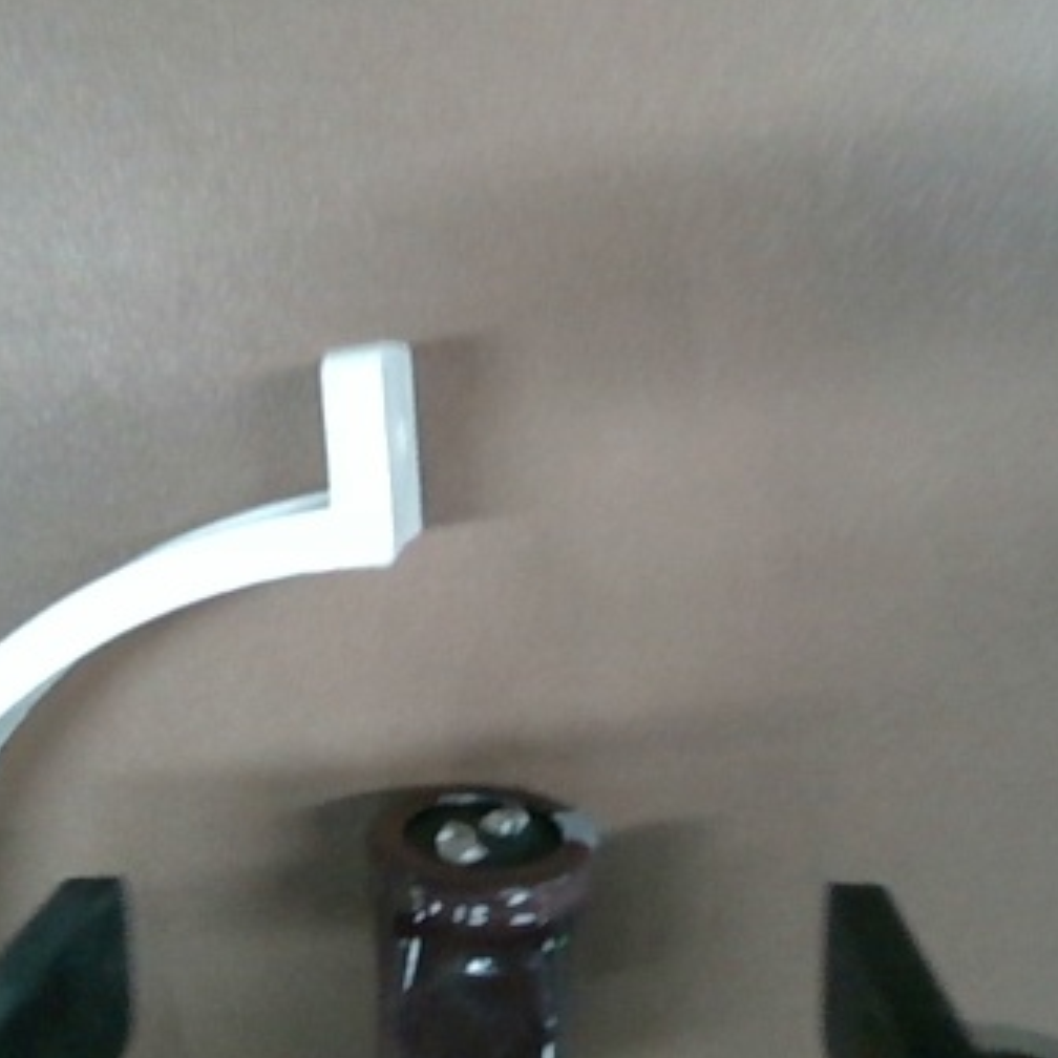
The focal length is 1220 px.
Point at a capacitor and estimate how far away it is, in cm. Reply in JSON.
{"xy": [467, 1002], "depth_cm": 15.1}
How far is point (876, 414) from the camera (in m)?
0.166
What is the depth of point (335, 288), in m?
0.162
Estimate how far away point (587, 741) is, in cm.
17.4
